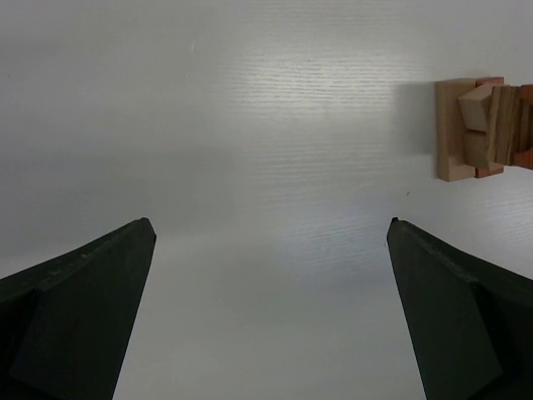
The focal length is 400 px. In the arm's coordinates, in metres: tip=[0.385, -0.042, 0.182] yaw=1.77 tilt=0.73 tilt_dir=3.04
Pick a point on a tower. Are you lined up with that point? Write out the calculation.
Tower: at (511, 128)
Where the gripper would land if lowered vertically: (222, 165)
Gap right in the image ≈ 0.210 m
Gap up in the image ≈ 0.027 m
Image right, in the arm's axes = (cos(yaw), sin(yaw)) = (cos(1.77), sin(1.77)) = (-0.198, 0.980)
Image up, in the arm's axes = (-sin(yaw), cos(yaw)) = (-0.980, -0.198)
Move = gap right × image right + gap up × image up = 0.210 × (-0.198, 0.980) + 0.027 × (-0.980, -0.198) = (-0.068, 0.200) m
Target = tip + move = (0.385, -0.042) + (-0.068, 0.200) = (0.317, 0.158) m
Distance to move = √((-0.068)² + 0.200²) = 0.211 m
Lined up (within 0.02 m)? 0.211 ≥ 0.02, so no
